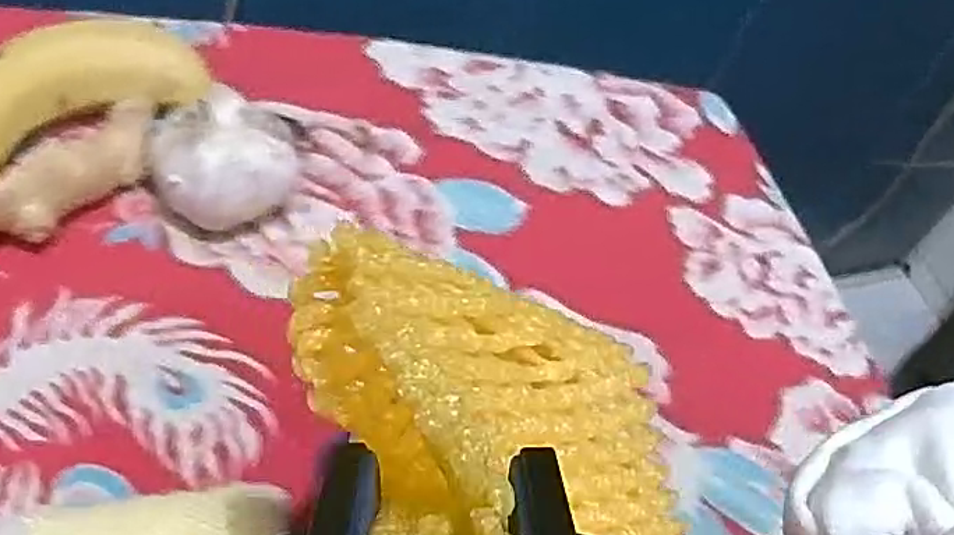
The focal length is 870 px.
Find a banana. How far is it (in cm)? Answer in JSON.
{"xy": [78, 64], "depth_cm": 30.6}
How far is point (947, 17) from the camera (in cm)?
87.4
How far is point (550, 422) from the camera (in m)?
0.138
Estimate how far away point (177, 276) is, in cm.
28.8
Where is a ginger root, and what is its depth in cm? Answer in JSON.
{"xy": [70, 166], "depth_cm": 28.1}
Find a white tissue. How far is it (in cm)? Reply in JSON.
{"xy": [907, 492], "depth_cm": 16.6}
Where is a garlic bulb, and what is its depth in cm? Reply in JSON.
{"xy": [226, 159], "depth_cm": 29.0}
